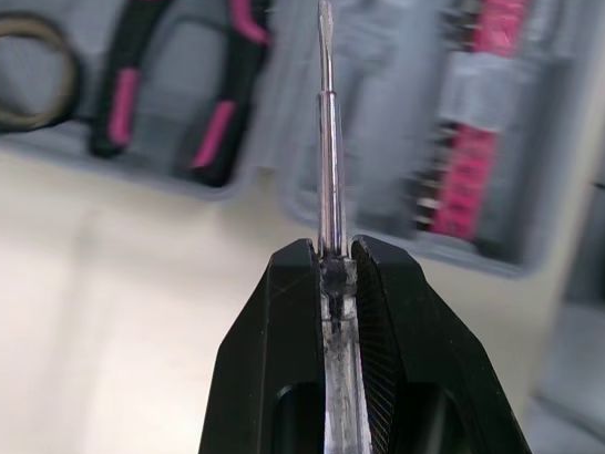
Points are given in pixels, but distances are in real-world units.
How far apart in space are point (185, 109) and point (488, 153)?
0.123 meters

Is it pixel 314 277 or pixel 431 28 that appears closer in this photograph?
pixel 314 277

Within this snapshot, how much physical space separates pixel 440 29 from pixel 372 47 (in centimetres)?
3.0

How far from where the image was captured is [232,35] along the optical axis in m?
0.163

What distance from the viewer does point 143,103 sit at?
0.536 feet

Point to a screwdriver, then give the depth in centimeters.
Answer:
(327, 119), 10.6 centimeters

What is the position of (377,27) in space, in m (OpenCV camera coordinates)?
(0.030, -0.081, 0.176)

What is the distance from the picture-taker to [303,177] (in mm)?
169

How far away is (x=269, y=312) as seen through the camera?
0.067 meters

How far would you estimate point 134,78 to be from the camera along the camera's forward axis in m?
0.159

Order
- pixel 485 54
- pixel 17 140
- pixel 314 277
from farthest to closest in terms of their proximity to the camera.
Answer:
pixel 485 54 → pixel 17 140 → pixel 314 277

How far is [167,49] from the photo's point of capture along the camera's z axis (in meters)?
0.163

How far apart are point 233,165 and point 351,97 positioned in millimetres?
56

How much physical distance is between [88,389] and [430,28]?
0.202 meters

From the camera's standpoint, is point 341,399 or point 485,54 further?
point 485,54

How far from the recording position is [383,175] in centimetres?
18.1

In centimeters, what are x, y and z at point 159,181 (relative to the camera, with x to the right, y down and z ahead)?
(-5.4, -1.7, 16.2)

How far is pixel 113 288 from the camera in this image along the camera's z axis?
173mm
